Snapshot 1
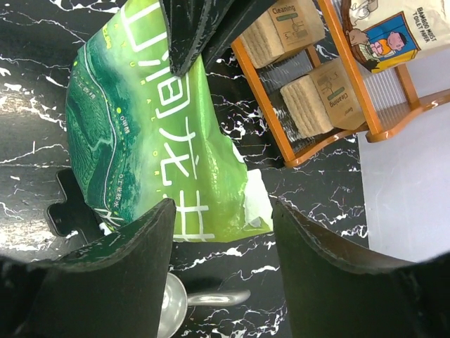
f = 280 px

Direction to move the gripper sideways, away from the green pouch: right.
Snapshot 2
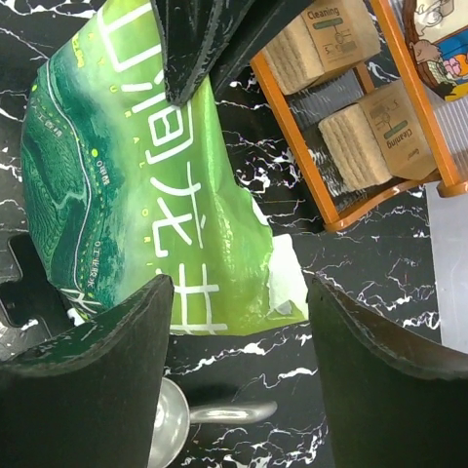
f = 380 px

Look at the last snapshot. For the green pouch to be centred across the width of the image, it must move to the right.
